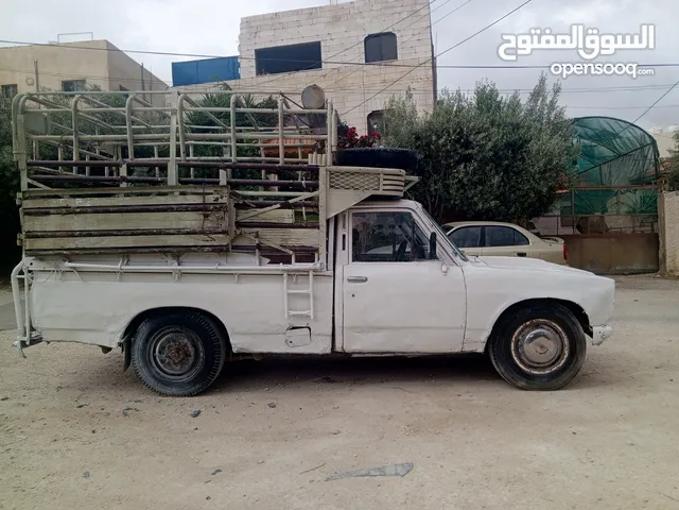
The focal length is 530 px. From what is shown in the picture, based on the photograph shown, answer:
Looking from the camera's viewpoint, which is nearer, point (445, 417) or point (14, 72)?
point (445, 417)

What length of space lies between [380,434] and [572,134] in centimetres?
1206

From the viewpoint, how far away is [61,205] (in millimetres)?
4715

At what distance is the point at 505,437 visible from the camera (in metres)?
3.79

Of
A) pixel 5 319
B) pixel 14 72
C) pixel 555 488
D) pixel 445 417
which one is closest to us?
pixel 555 488

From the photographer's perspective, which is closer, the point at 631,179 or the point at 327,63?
the point at 631,179

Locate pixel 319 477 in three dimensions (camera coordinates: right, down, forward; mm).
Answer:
(-121, 1375, 3291)

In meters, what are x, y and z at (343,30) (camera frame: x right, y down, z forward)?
(0.15, -9.37, 22.20)

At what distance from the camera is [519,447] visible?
11.8ft

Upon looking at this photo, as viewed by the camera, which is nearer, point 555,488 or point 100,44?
point 555,488

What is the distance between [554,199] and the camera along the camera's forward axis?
12391 millimetres

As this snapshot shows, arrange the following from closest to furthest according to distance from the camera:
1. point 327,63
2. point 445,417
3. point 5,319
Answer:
point 445,417
point 5,319
point 327,63

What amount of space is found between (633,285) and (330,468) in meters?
10.4

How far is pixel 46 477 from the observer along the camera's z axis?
11.1 feet

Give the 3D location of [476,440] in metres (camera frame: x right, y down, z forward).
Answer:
(0.97, 1.31, 3.75)

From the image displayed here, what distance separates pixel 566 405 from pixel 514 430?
793mm

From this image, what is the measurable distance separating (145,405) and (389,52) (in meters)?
19.7

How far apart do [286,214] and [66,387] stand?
9.14ft

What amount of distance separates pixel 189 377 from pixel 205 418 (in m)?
0.59

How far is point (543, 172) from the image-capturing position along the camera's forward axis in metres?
11.4

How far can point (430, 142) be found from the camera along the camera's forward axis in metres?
11.3

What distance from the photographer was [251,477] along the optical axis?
3322 mm

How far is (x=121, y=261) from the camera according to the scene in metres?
4.77
